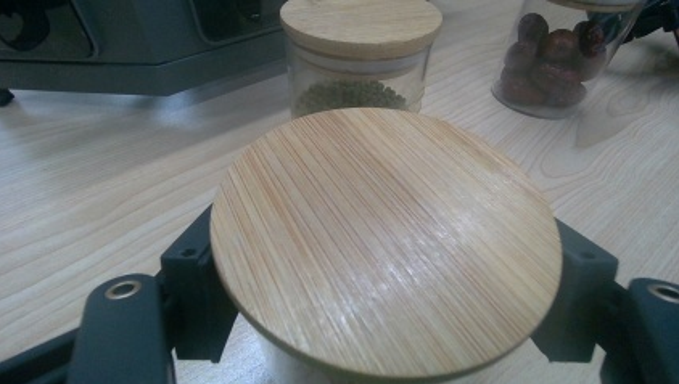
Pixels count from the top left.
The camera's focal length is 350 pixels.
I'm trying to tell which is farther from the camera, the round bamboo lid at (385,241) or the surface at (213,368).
The surface at (213,368).

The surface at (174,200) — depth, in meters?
0.186 m.

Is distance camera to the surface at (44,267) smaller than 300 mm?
Yes.

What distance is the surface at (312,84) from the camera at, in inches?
5.7 in.

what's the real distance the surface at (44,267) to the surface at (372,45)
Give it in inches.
6.7 in.

